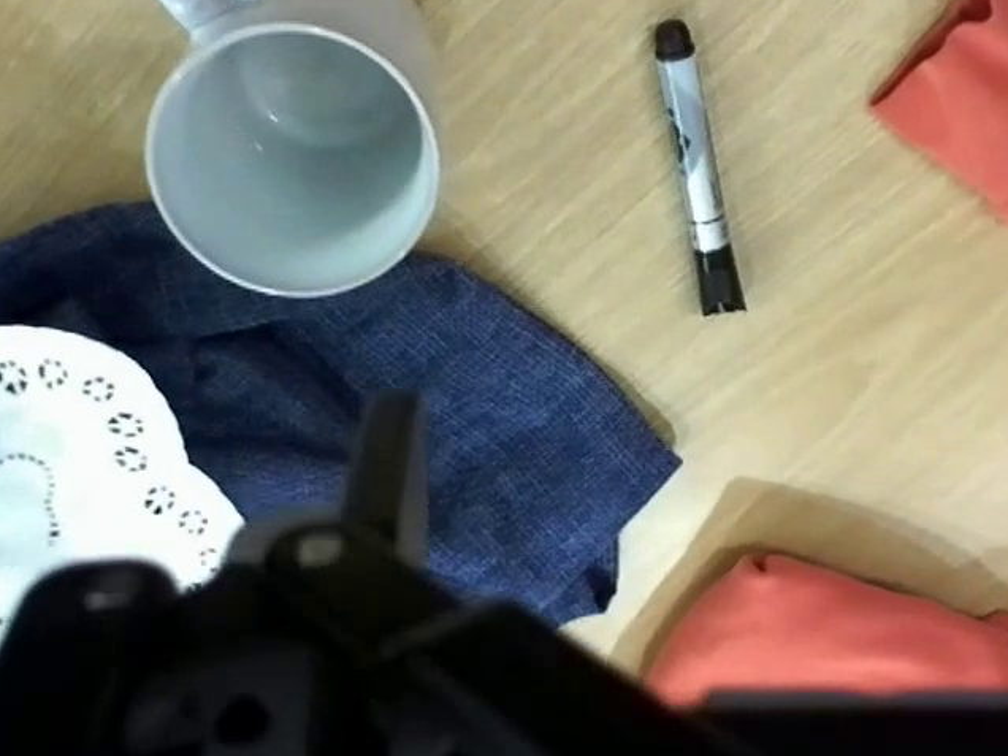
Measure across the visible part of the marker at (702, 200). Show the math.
True span ≈ 12.8 cm
Edge pixels: (670, 19), (723, 311)
Span in the image = √((723 - 670)² + (311 - 19)²) = 297 px
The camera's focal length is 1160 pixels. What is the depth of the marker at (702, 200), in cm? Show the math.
Distance from the camera = focal length × true span / span in the image = 1160 × 12.8 / 297 = 50.0 cm
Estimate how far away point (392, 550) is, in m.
0.118
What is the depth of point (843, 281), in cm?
52.4
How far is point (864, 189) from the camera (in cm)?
50.4
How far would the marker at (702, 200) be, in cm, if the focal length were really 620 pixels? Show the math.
Distance from the camera = focal length × true span / span in the image = 620 × 12.8 / 297 = 26.7 cm
